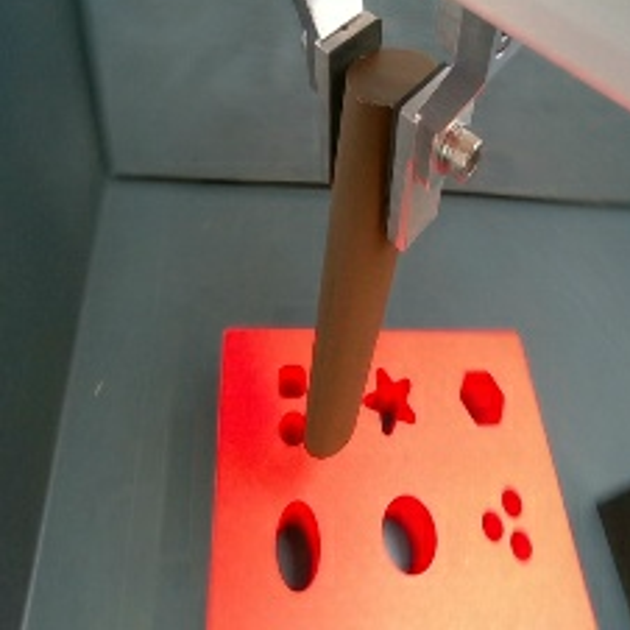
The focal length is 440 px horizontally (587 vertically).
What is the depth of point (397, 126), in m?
0.110
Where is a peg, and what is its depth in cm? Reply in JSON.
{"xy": [349, 266], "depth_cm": 14.2}
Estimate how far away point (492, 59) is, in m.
0.098
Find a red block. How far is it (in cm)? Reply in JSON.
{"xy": [447, 503], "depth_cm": 28.1}
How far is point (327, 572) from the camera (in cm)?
25.1
